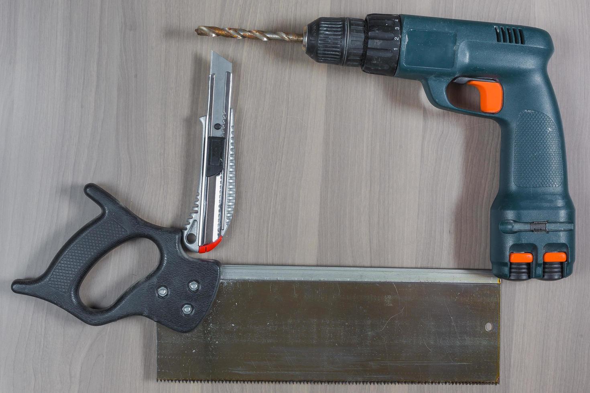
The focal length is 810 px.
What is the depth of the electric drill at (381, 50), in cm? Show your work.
Edge pixels: (240, 28), (553, 279)
Actual size ≈ 32.7 cm
Size in the image = sqrt((553 - 240)^2 + (279 - 28)^2) = 401 px
Depth = focal length * actual size / size in the image = 810 * 32.7 / 401 = 66.1 cm
